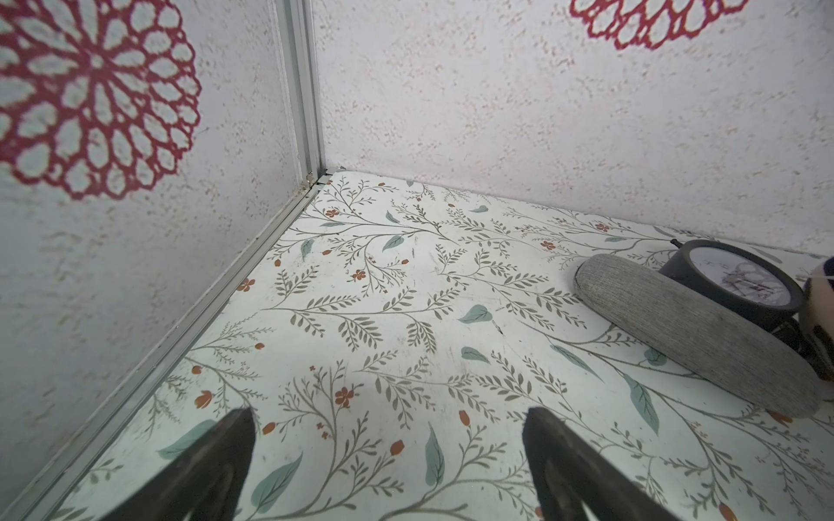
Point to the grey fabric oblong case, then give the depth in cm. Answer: (695, 343), 22.1 cm
